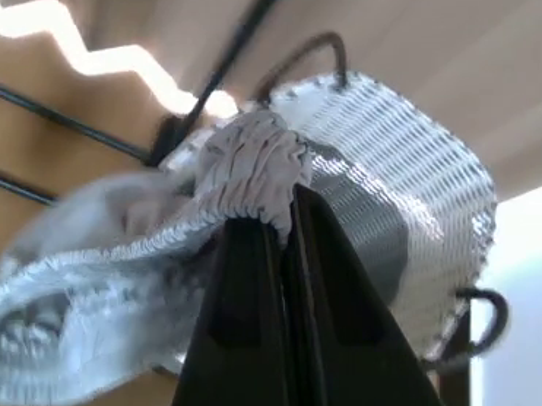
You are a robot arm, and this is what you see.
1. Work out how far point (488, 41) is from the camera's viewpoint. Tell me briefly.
74.8 centimeters from the camera.
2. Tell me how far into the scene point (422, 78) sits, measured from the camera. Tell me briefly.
Depth: 83.7 centimeters.
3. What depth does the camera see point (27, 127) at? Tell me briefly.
Roughly 81.6 centimeters.
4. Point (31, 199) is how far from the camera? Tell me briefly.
Around 76.8 centimeters.
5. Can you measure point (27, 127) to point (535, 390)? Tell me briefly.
About 102.5 centimeters.
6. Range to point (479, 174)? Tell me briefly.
Around 65.2 centimeters.
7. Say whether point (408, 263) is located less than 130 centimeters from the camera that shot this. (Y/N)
Y.
